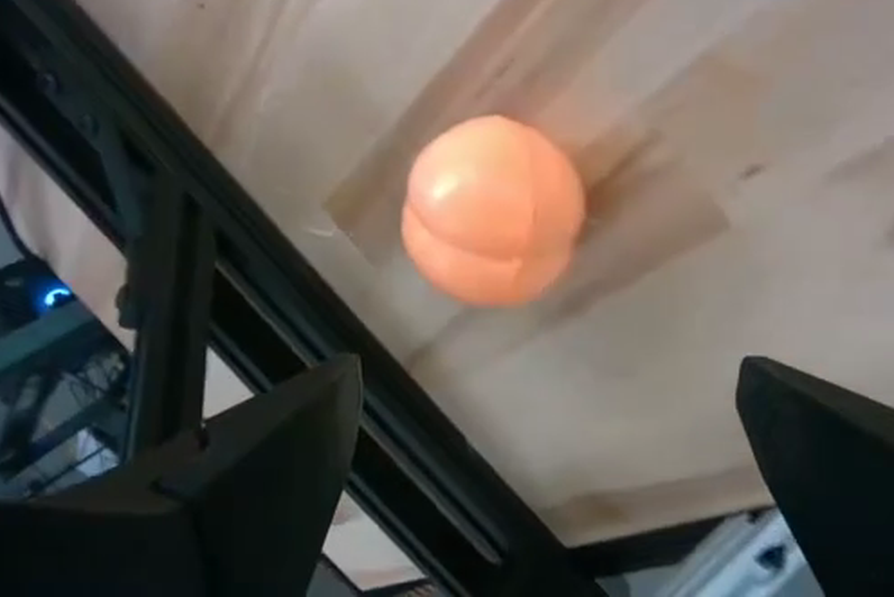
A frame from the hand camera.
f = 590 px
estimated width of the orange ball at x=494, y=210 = 5.3 cm
